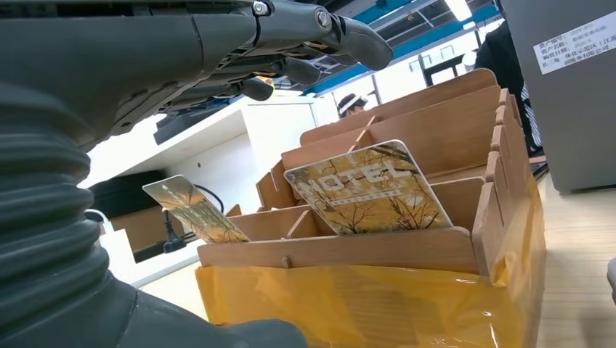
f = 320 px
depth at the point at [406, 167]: 10 cm.
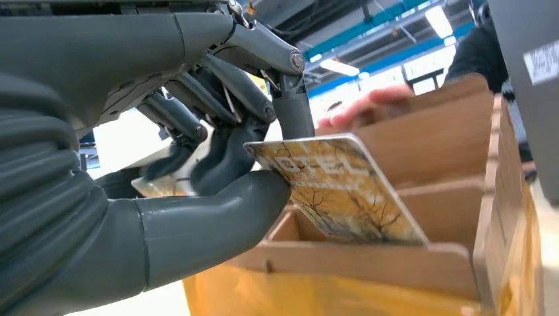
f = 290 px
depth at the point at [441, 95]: 20 cm.
